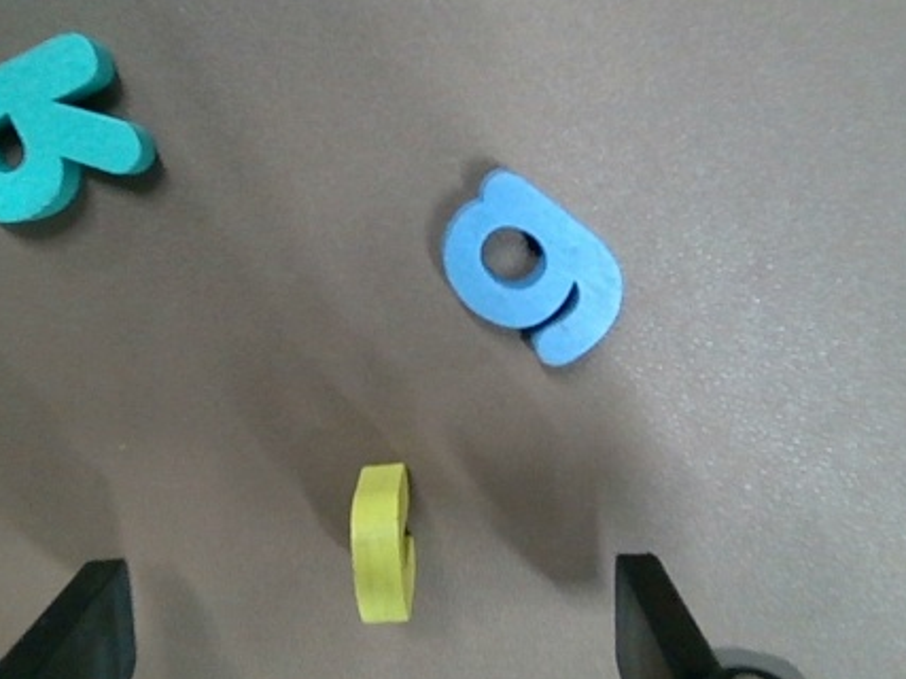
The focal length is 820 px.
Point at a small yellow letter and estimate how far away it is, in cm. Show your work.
Pixel: (385, 544)
Edge pixels: (384, 463), (384, 622)
Size in pixels = 622 − 463 = 159 px
Real size ≈ 2.7 cm
Depth = focal length × real size ÷ size in pixels = 820 × 2.7 ÷ 159 = 13.9 cm
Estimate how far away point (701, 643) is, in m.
0.12
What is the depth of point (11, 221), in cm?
14.3
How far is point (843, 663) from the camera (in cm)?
15.9
